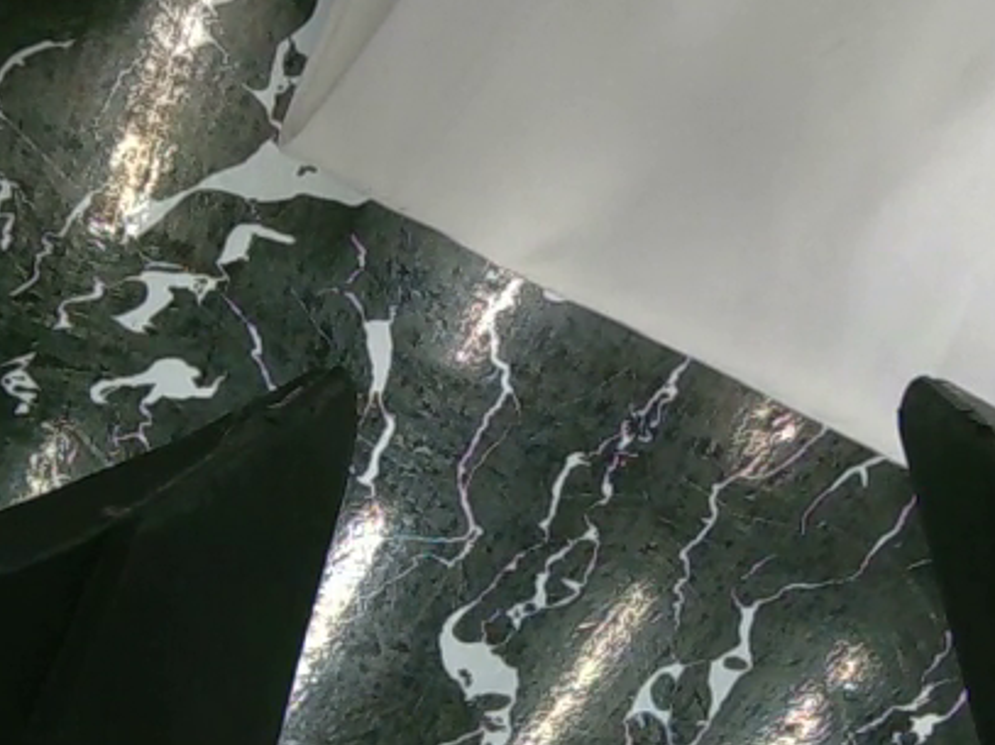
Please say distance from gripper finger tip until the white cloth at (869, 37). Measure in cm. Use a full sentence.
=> The Euclidean distance from the gripper fingertips to the white cloth at (869, 37) is 7.4 cm.
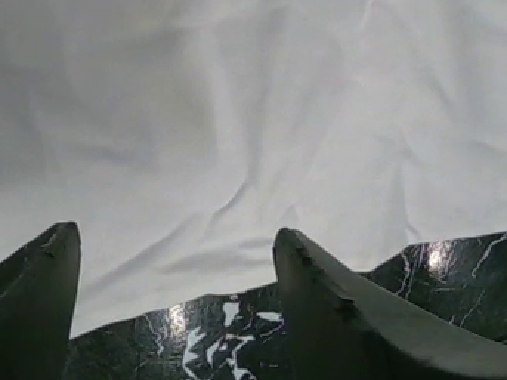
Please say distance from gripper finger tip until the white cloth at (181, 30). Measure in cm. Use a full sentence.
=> The Euclidean distance from the gripper fingertips to the white cloth at (181, 30) is 5.7 cm.
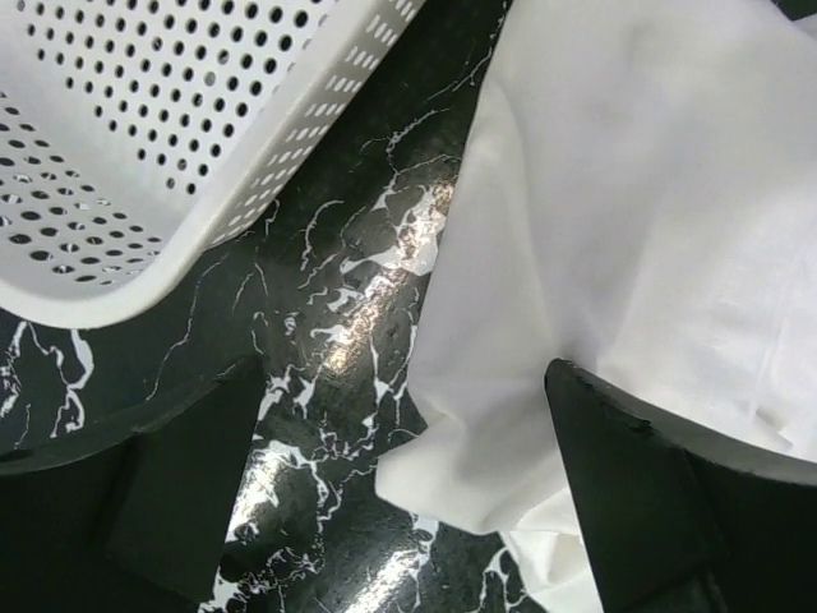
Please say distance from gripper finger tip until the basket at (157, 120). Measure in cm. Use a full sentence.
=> The Euclidean distance from the gripper fingertips to the basket at (157, 120) is 19.1 cm.
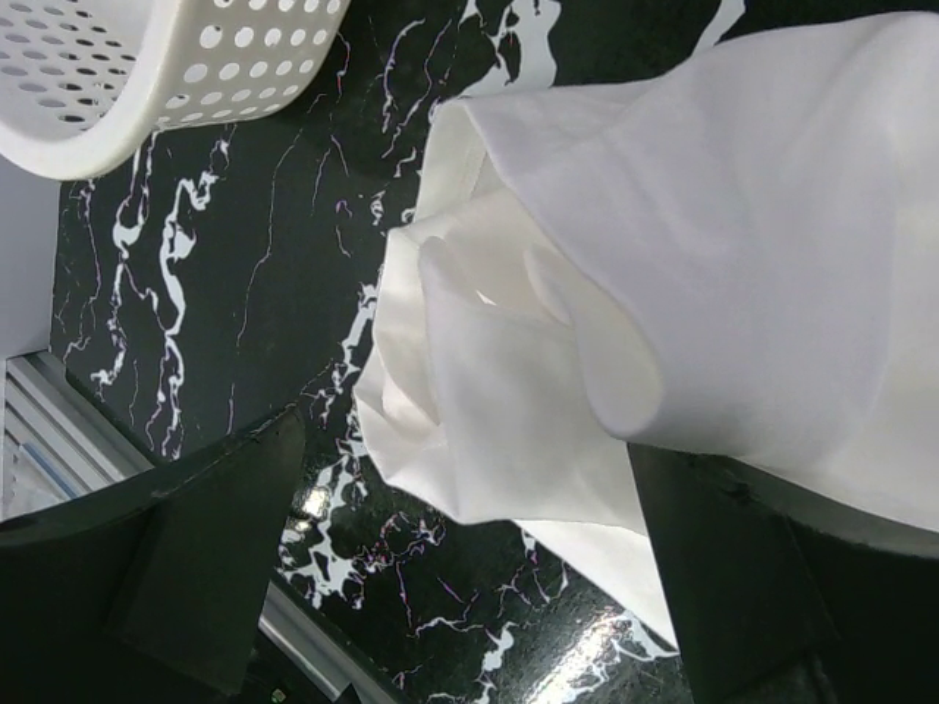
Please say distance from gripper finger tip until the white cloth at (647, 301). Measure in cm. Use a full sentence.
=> The Euclidean distance from the gripper fingertips to the white cloth at (647, 301) is 6.2 cm.
